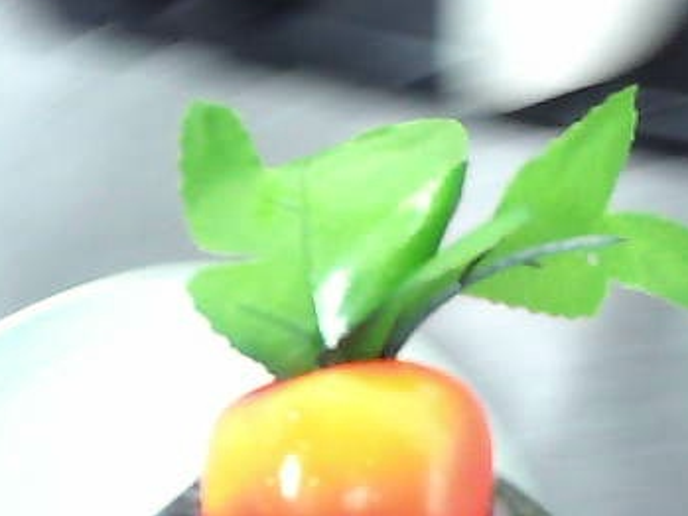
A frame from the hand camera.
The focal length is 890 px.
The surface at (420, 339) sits 263 millimetres from the camera.
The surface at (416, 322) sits 119 millimetres from the camera.
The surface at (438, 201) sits 123 millimetres from the camera.
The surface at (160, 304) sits 288 millimetres from the camera.
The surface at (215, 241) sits 132 millimetres from the camera.
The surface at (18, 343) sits 294 millimetres from the camera.
